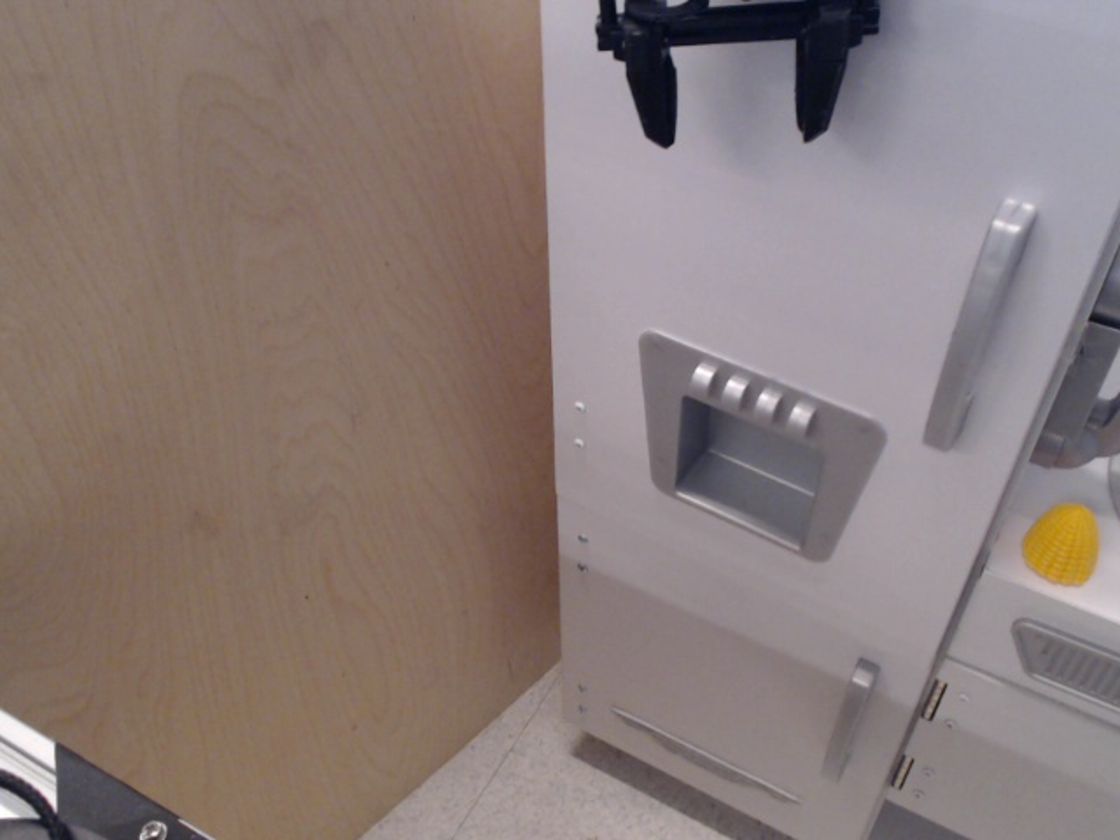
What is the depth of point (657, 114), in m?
0.40
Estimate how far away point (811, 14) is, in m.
0.38
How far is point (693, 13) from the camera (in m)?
0.39
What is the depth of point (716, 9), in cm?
38.6
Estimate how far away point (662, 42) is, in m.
0.38
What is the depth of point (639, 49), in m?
0.38
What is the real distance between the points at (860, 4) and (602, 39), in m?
0.09
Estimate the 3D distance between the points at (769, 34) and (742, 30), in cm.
1.0
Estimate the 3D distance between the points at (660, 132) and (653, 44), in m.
0.04
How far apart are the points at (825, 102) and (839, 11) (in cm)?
3.4
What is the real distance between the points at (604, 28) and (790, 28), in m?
0.07
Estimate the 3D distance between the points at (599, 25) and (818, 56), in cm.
8.0
